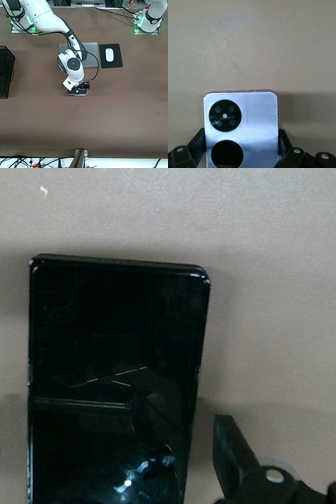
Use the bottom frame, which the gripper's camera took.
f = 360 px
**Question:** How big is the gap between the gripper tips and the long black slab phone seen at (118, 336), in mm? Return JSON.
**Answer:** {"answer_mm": 49}

